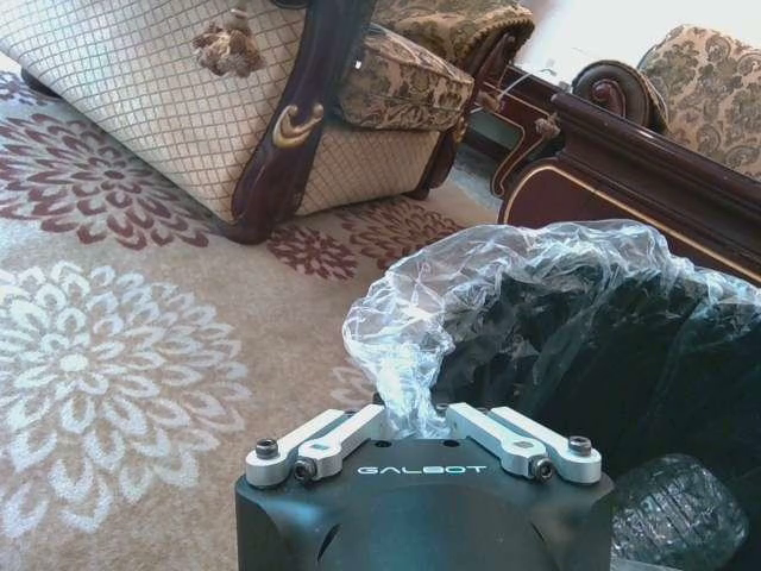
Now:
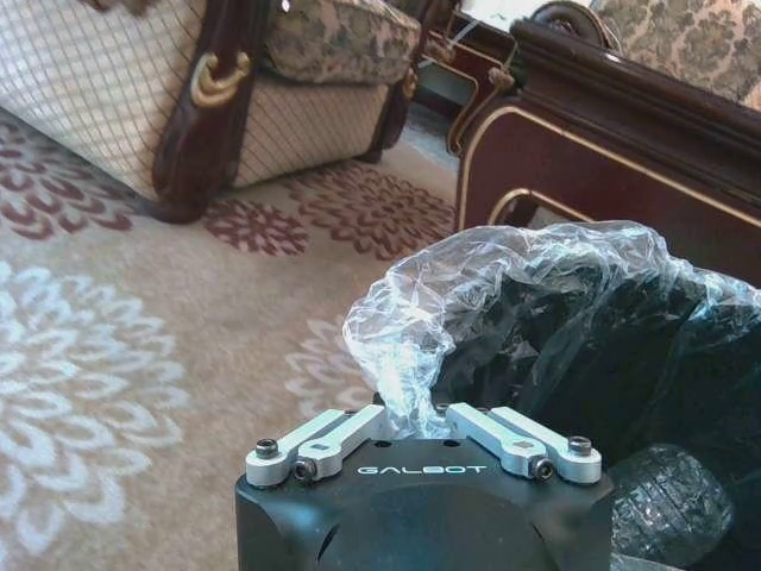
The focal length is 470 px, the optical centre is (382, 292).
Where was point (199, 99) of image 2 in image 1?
[278, 140]
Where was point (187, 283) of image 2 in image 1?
[252, 297]
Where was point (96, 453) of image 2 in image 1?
[177, 431]
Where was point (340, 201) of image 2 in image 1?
[388, 234]
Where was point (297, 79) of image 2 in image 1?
[361, 125]
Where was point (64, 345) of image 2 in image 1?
[154, 340]
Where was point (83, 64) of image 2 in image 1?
[186, 107]
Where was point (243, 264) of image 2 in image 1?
[300, 284]
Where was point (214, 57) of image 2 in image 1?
[295, 107]
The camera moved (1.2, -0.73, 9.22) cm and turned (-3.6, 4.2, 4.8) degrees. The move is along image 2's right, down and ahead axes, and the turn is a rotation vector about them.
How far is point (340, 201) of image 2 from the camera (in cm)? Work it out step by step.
Match in image 1: (388, 234)
Lens distortion: small
With the camera's turn undone = (388, 234) rotated by (3.6, -4.2, -4.8) degrees = (347, 205)
Shift in x = 347 - 340 = 7 px, too small to triangulate
Depth by eye ≈ 121.8 cm
